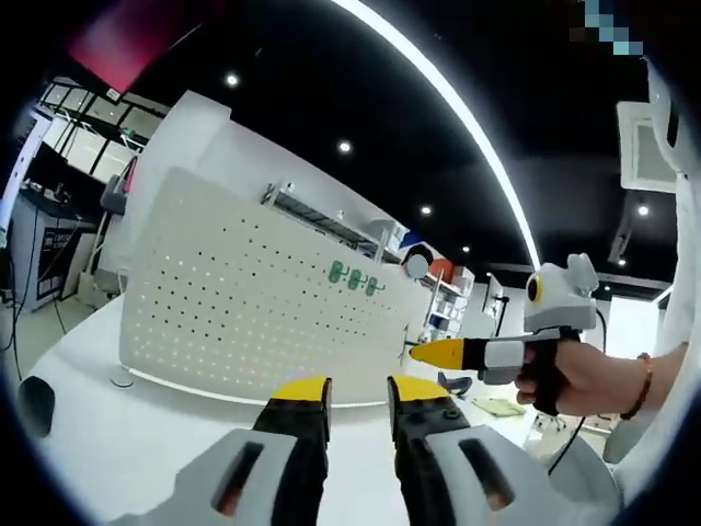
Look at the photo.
estimated depth of point 207,138 (meters) ... 1.87
distance from point 255,148 to point 464,192 (meters) ... 2.91
point 255,148 camera range (meters) ... 2.44
far object point 390,240 vs point 387,100 ... point 390,240
